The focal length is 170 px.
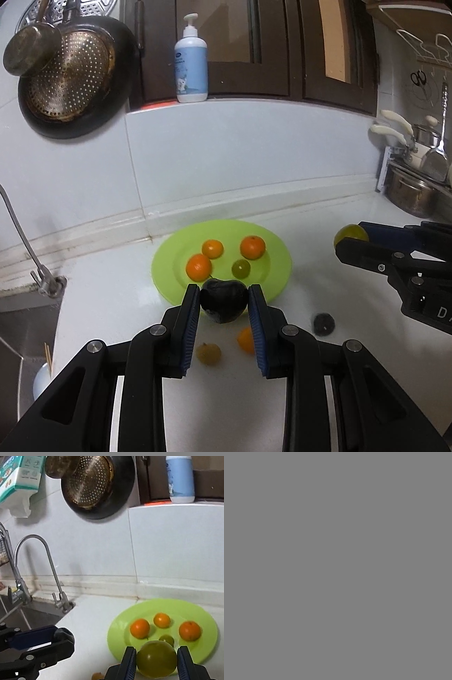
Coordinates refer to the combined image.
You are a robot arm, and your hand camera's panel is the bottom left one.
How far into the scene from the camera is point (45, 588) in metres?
0.69

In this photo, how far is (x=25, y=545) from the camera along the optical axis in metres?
0.69

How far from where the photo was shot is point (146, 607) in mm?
395

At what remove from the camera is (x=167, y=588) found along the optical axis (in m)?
0.42

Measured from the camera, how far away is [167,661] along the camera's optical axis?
0.300ft

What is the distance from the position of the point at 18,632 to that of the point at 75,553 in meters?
0.42

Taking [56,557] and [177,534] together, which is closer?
[177,534]

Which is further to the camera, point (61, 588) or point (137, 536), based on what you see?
point (61, 588)

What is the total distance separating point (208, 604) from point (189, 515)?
0.22 m

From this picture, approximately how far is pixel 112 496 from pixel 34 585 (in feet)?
1.83

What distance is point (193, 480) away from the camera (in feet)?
1.07

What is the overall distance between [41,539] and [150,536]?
28.8cm

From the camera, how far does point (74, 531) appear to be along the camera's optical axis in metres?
0.52

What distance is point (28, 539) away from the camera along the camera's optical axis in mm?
665

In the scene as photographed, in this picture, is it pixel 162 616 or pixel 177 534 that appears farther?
pixel 177 534

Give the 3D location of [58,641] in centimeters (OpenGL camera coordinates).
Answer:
(-5.6, -6.9, -15.7)

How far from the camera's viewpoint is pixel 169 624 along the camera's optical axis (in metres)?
0.32

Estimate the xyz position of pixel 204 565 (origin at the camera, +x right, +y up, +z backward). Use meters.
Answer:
(0.208, 0.013, -0.358)

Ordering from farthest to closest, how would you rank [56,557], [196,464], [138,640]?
1. [56,557]
2. [196,464]
3. [138,640]

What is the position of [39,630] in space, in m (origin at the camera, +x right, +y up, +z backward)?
(-0.079, -0.059, -0.163)

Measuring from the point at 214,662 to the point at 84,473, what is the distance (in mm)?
490

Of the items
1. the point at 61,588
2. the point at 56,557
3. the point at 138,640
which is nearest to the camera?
the point at 138,640

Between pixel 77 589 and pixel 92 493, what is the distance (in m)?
0.32
